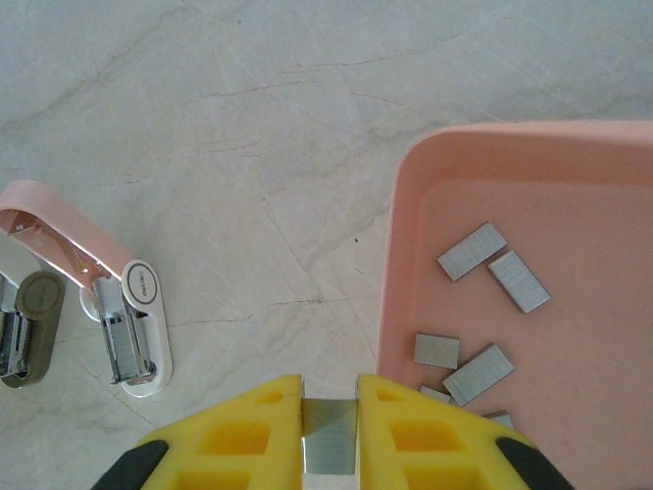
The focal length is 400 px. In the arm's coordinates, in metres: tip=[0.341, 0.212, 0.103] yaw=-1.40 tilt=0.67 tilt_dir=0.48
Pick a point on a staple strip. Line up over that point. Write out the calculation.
Staple strip: at (330, 449)
Where the gripper would land: (328, 397)
Error right in the picture: about -0.001 m
Error up in the picture: about -0.012 m
Picture right, in the arm's axes = (cos(yaw), sin(yaw)) = (cos(-1.40), sin(-1.40)) = (0.170, -0.985)
Picture up, in the arm's axes = (-sin(yaw), cos(yaw)) = (0.985, 0.170)
Move = error right * picture right + error up * picture up = -0.001 * (0.170, -0.985) + (-0.012) * (0.985, 0.170) = (-0.012, -0.001) m
New position = tip + move = (0.341, 0.212) + (-0.012, -0.001) = (0.329, 0.211) m
Length of the move = sqrt((-0.012)^2 + (-0.001)^2) = 0.012 m
Lined up already (within 0.02 m)? 0.012 < 0.02, so yes
